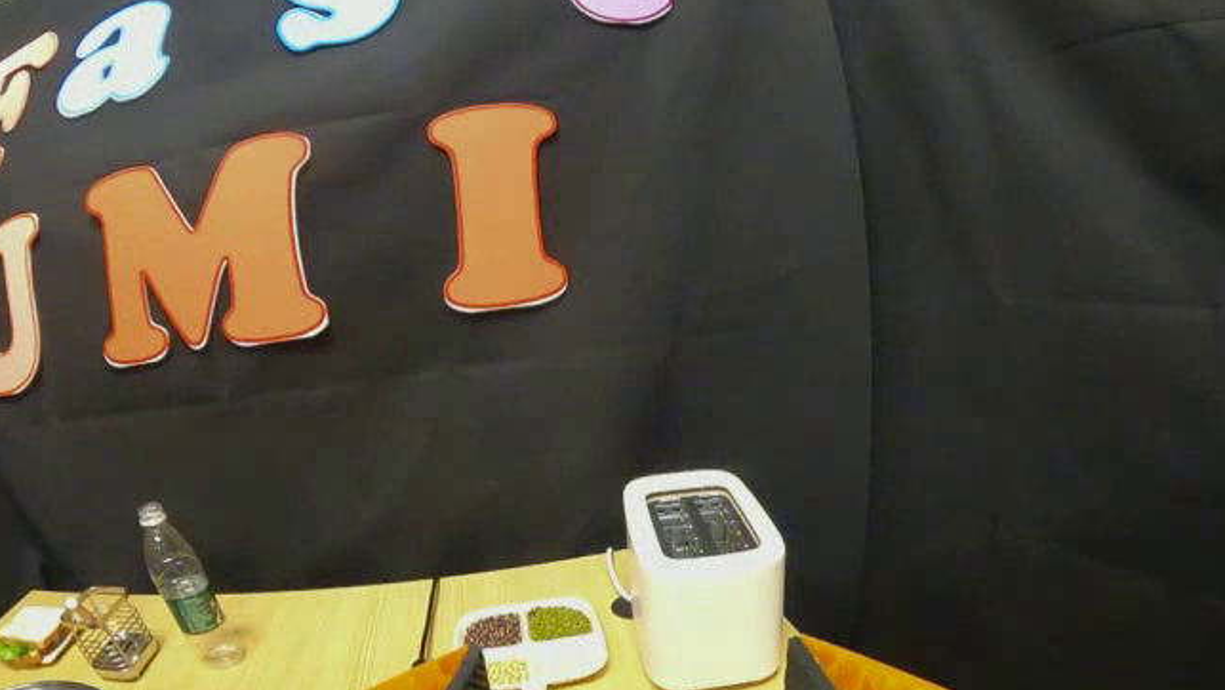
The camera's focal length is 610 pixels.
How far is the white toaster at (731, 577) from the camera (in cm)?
47.5
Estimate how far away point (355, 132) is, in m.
0.717
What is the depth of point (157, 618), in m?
0.641
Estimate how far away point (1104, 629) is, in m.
0.560
